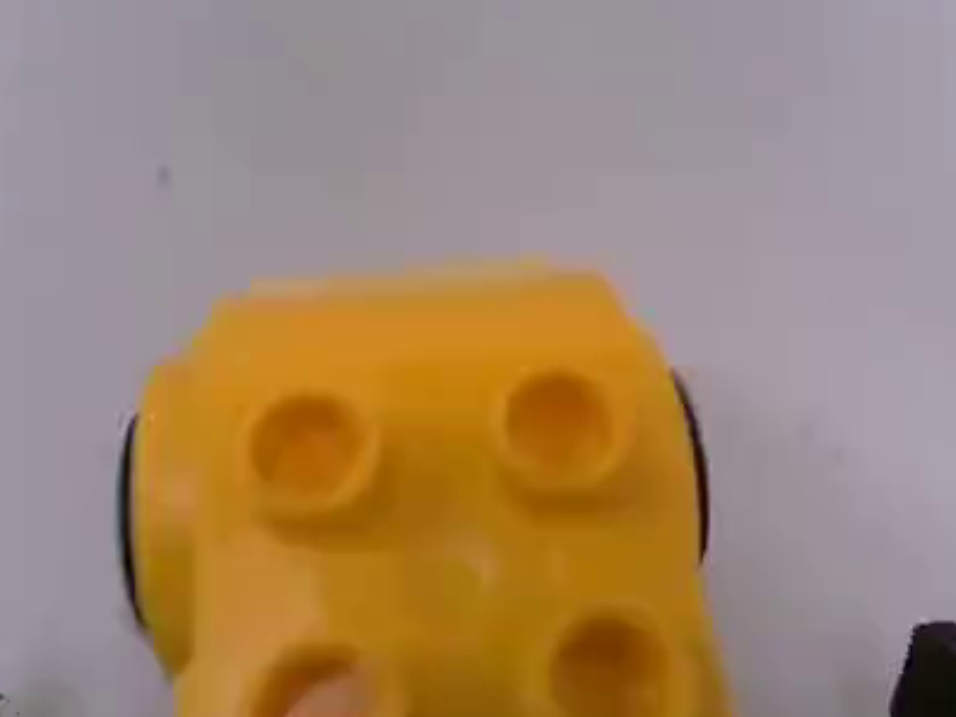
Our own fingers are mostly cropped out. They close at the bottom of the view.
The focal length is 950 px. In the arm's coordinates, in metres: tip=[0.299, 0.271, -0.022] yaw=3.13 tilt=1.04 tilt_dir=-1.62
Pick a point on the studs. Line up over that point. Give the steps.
Studs: pixel (612, 674)
Spot straight below the gripper: (453, 684)
Offset right in the picture ≈ 0.009 m
Offset up in the picture ≈ -0.008 m
Picture right, in the arm's axes = (cos(yaw), sin(yaw)) = (cos(3.13), sin(3.13)) = (-1.000, 0.012)
Picture up, in the arm's axes = (-sin(yaw), cos(yaw)) = (-0.012, -1.000)
Move = offset right * picture right + offset up * picture up = 0.009 * (-1.000, 0.012) + (-0.008) * (-0.012, -1.000) = (-0.009, 0.008) m
New position = tip + move = (0.299, 0.271) + (-0.009, 0.008) = (0.290, 0.279) m
Length of the move = sqrt((-0.009)^2 + 0.008^2) = 0.012 m
Lined up already (within 0.02 m)? 0.012 < 0.02, so yes
